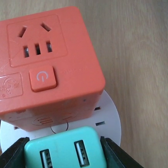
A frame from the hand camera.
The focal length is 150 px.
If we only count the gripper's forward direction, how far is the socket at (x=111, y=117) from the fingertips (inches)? About 1.2 inches
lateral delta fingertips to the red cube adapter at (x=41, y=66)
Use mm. Left by 12 millimetres
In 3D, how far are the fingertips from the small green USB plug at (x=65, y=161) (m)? About 0.021 metres
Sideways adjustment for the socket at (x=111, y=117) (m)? Right by 0.038 metres
